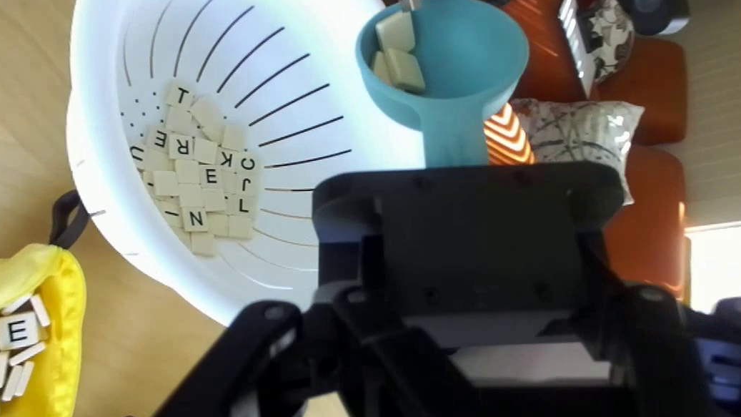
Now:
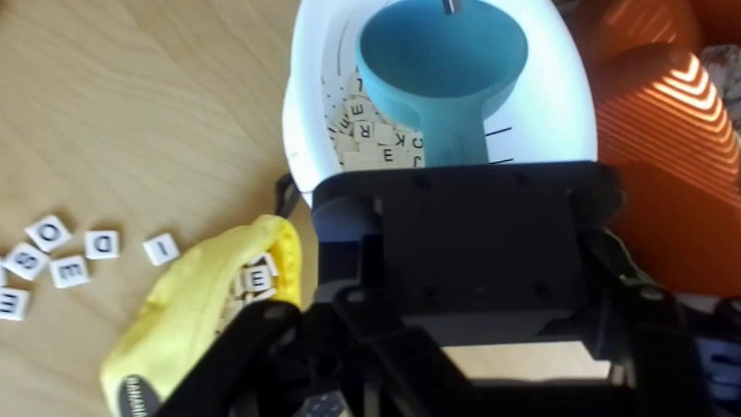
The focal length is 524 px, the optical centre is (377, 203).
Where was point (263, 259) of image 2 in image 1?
[28, 304]
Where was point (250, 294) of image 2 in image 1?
[4, 353]
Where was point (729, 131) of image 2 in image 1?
hidden
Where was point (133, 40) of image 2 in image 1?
out of view
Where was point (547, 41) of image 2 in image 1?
hidden
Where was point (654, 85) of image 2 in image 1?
hidden
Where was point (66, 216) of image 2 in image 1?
out of view
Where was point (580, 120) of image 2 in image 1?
[419, 145]
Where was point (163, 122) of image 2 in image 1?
out of view
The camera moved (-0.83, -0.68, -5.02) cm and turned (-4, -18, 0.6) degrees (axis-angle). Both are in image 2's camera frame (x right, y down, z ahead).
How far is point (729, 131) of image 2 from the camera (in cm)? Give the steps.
Same point in image 1: hidden, so can't triangulate
Depth by eye ≈ 96.8 cm
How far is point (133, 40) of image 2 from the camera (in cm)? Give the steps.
Same point in image 1: out of view, so can't triangulate
Depth by eye ≈ 39.8 cm
